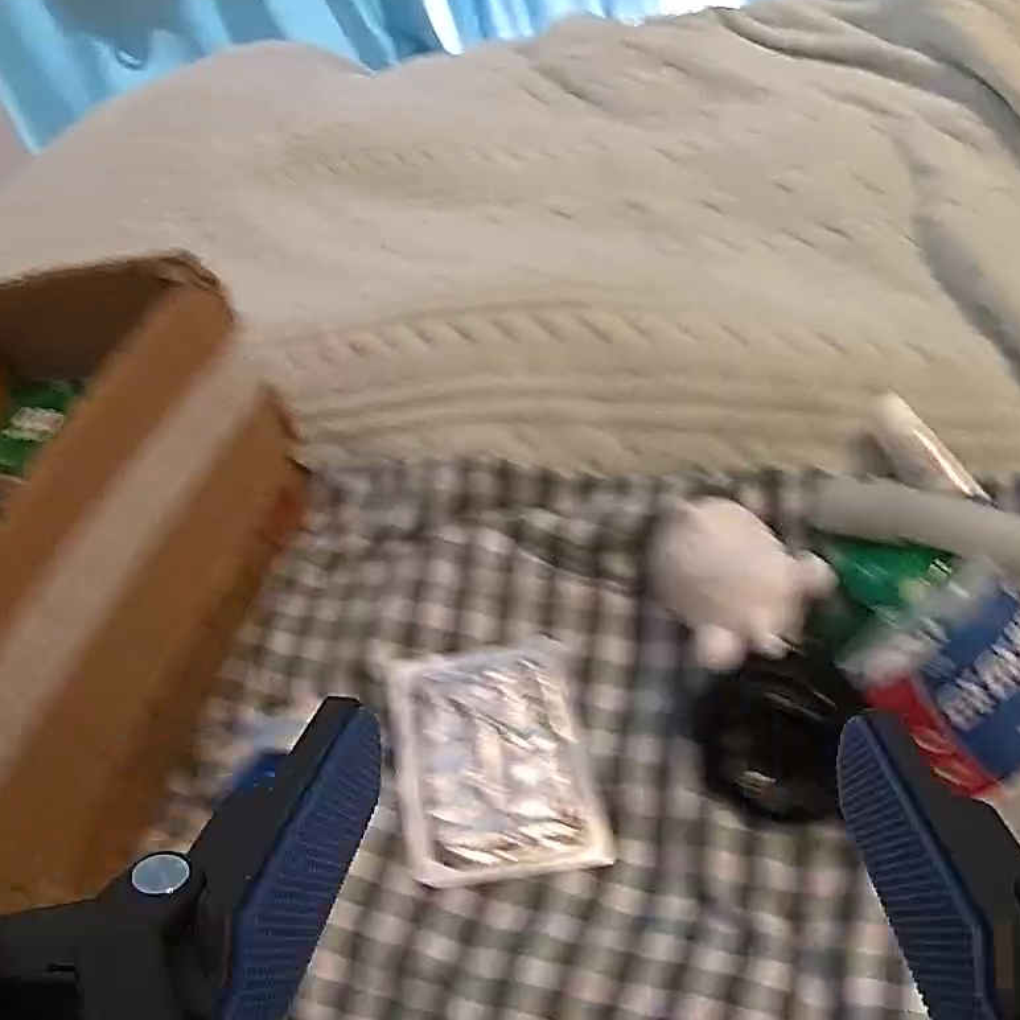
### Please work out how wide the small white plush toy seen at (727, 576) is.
~48 mm

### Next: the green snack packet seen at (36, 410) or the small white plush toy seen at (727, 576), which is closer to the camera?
the small white plush toy

